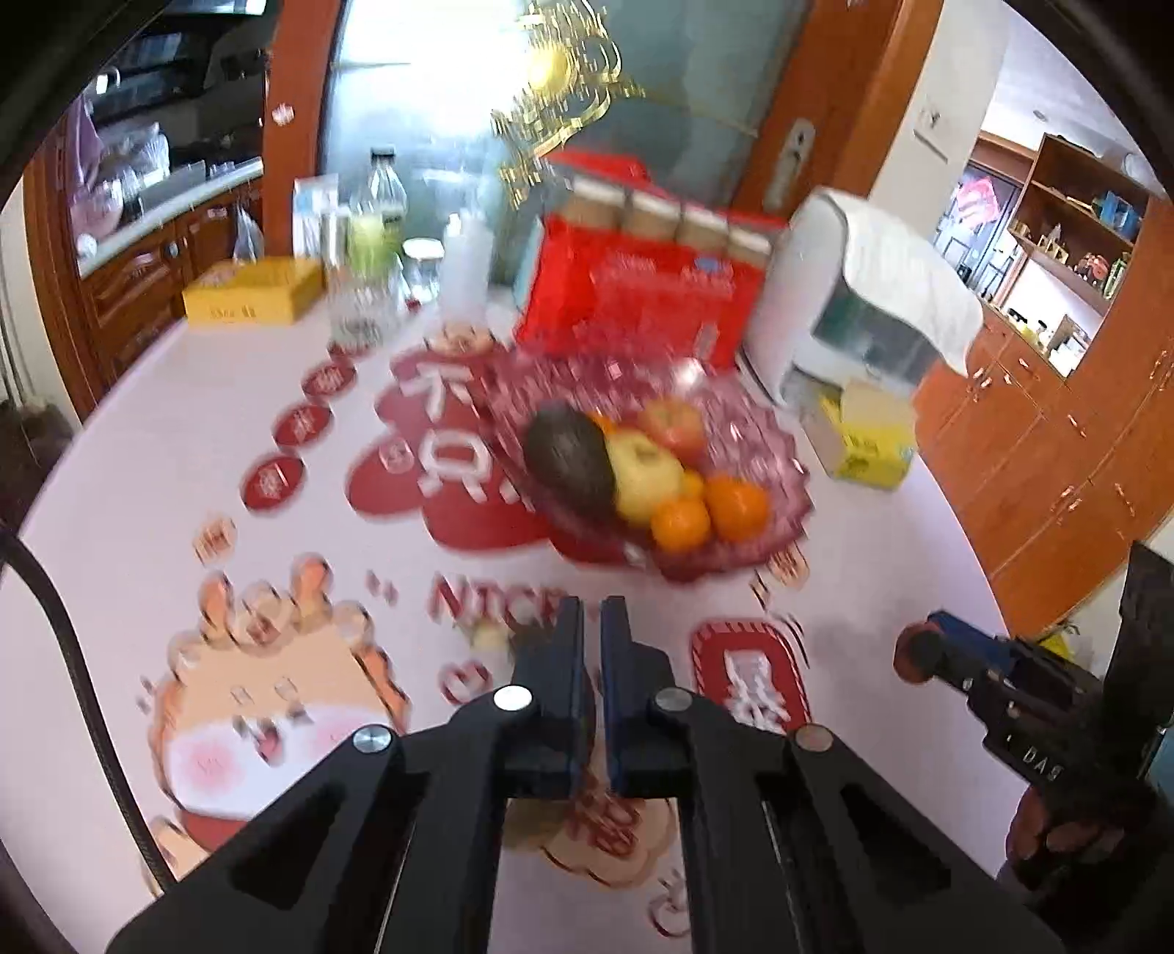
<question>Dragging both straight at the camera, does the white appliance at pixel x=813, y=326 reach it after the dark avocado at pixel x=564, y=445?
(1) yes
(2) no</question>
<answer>1</answer>
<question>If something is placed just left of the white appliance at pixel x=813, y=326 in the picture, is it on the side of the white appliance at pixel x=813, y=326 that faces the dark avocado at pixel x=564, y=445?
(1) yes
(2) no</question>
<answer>1</answer>
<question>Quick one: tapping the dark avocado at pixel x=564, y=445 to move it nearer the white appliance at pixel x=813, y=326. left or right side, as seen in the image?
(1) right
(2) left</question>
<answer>2</answer>
